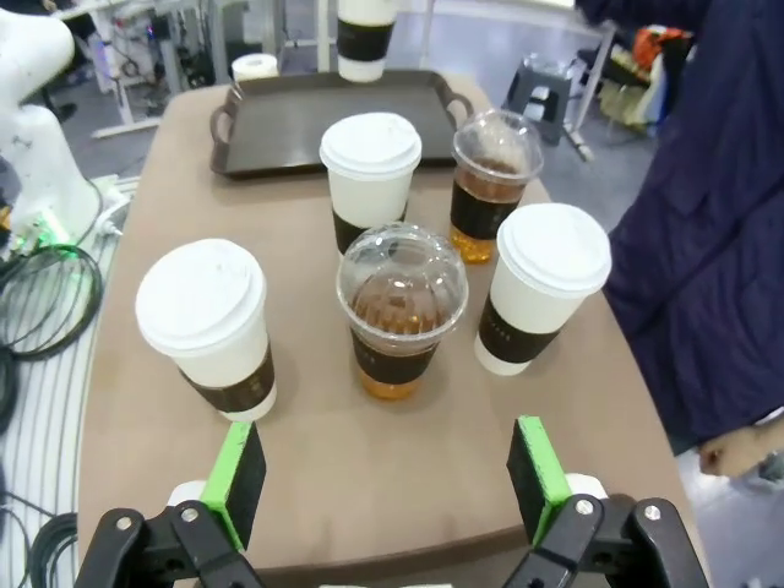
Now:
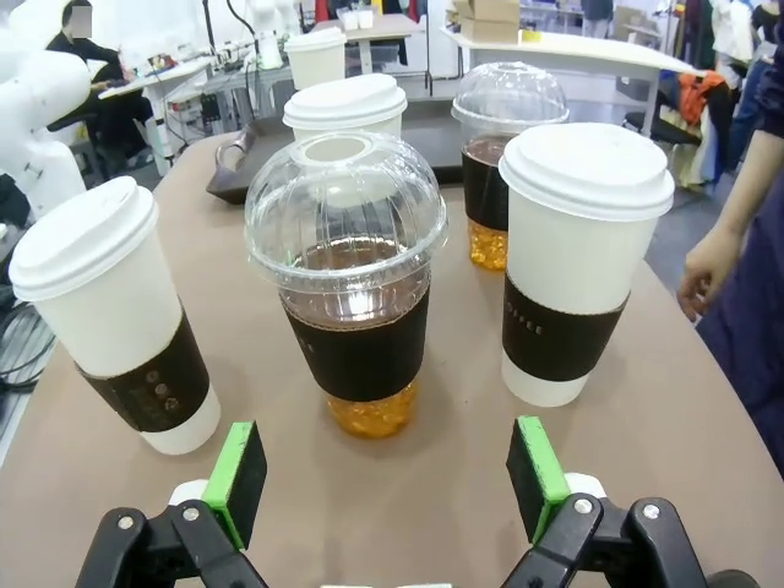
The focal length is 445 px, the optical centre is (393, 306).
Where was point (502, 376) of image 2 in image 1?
[475, 352]
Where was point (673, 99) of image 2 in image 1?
[627, 40]
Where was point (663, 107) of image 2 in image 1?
[616, 46]
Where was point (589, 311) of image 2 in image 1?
[544, 331]
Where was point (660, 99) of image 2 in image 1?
[615, 41]
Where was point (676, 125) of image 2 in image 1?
[627, 67]
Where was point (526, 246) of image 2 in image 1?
[508, 294]
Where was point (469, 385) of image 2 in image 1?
[453, 359]
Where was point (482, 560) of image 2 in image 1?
[469, 480]
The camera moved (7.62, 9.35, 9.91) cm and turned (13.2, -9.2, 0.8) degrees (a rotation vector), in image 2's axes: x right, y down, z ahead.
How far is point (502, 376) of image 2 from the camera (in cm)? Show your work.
In image 1: (475, 352)
Lens distortion: small
Corrected for the turn = (475, 352) rotated by (-13.2, 9.2, -0.8) degrees = (560, 463)
Disparity in y = 463 - 376 = 87 px
Pixels from centre = 463 - 306 = 157 px
Depth = (focal length · move down - pixels from centre · move ahead) / disparity = (445 · 9.35 - 157 · 9.91) / 87 = (4160.75 - 1555.87) / 87 = 2604.88 / 87 = 29.9 cm
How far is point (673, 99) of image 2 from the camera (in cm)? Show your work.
In image 1: (627, 40)
Lens distortion: too large to triangulate
Estimated depth ≈ 219.0 cm
